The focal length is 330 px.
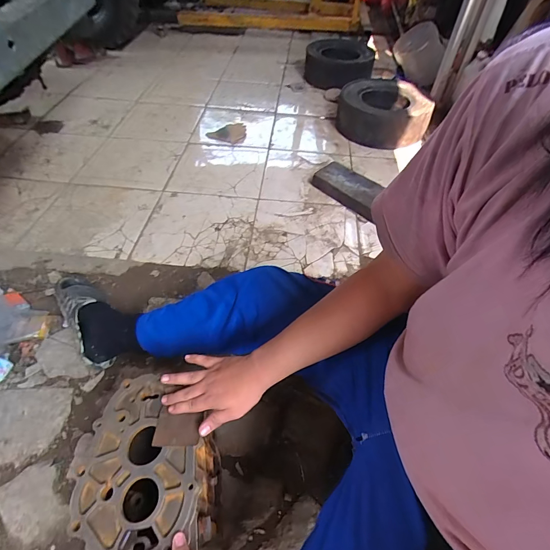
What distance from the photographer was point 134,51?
2062 mm

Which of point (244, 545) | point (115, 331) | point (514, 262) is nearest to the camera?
point (514, 262)

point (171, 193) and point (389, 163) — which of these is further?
point (389, 163)

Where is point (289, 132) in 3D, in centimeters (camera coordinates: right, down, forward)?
(8.1, -76.8, 179.2)

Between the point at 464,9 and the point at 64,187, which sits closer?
the point at 64,187

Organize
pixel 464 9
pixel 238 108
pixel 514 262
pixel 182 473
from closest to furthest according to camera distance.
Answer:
pixel 514 262 < pixel 182 473 < pixel 464 9 < pixel 238 108

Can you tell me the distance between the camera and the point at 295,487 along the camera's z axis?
0.709m

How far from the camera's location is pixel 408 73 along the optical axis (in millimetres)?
2065

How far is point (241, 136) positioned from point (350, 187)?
70.2cm

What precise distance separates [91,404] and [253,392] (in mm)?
529

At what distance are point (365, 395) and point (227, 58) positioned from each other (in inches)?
94.59

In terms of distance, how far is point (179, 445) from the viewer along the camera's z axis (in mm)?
528

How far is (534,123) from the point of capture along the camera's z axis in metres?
0.222

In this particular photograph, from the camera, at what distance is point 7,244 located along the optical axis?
111.9 centimetres

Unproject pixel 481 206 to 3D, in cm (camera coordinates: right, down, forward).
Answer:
(16.7, -5.5, 26.3)

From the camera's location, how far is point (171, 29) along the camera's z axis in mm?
2311

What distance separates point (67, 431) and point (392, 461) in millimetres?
748

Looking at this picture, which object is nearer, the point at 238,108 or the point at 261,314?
the point at 261,314

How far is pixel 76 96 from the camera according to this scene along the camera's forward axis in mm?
1689

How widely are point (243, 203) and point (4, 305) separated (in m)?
0.852

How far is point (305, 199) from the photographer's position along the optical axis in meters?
1.394

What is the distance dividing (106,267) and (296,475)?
84.9 centimetres

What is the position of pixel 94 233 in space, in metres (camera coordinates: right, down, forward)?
(-0.643, -0.147, 1.177)
